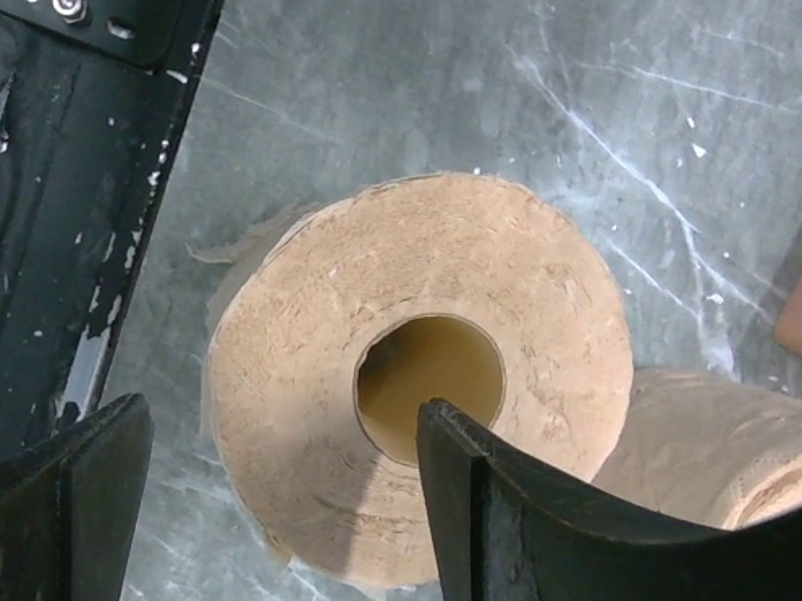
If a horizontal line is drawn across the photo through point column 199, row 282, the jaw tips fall below it.
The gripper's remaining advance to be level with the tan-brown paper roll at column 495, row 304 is 28 mm.
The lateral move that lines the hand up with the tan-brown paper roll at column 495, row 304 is 51 mm right.
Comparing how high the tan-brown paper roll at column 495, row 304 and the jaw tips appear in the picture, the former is higher.
